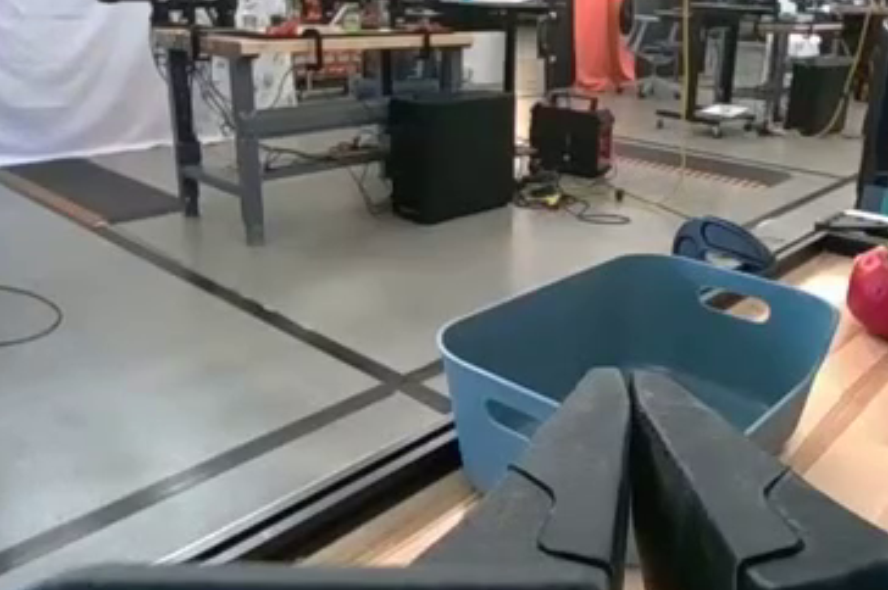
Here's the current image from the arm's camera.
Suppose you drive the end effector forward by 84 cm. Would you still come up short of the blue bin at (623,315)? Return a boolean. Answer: False
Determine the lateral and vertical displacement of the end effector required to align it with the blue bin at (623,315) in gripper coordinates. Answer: 2.8 cm right / 14.4 cm down
